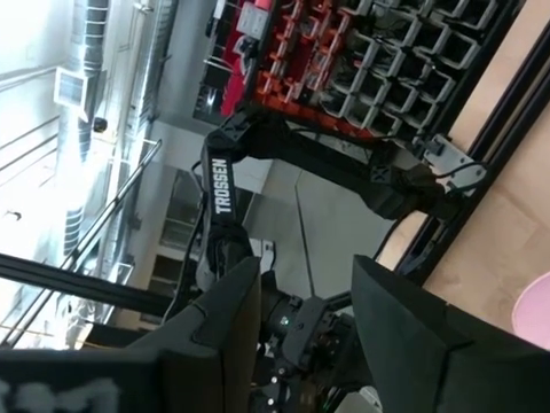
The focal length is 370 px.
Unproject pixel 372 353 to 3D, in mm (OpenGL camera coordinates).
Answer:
(23, -35, -88)

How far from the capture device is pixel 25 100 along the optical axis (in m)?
3.58

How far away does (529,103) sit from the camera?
54.0cm

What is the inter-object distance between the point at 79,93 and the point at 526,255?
433.9 cm

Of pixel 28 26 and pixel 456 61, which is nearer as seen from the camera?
pixel 456 61

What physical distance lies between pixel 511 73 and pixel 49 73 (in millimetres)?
4367

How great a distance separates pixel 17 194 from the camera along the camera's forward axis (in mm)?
3722

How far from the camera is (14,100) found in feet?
11.22

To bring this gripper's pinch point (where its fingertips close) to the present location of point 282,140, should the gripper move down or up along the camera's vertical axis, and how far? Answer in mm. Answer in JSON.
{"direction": "up", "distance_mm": 120}

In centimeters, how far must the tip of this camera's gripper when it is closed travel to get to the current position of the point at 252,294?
2.8

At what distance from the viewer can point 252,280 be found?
8.7cm

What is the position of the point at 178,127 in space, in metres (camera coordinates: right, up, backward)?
(-1.364, 1.102, -5.222)

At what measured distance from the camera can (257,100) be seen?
2220 mm

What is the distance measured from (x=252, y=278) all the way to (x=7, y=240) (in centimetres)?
448.9

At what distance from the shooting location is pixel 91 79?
3.92 m

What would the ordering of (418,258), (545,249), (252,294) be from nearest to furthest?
1. (252,294)
2. (545,249)
3. (418,258)

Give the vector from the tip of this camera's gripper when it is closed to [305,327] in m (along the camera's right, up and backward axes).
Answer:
(0.017, -0.085, -0.211)

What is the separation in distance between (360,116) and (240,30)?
2.717ft

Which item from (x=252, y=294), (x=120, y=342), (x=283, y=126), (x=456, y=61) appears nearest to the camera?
(x=252, y=294)

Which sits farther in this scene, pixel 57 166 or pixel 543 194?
pixel 57 166

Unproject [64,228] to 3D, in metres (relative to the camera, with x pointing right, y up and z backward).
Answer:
(-2.487, -0.265, -4.334)

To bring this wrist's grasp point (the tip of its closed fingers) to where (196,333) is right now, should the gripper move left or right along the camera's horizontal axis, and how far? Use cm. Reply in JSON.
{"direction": "left", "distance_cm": 2.2}

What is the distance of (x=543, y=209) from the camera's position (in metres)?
0.50

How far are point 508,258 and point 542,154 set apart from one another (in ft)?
0.51

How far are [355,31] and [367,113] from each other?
1.438 ft

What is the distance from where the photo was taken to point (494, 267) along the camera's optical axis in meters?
0.55
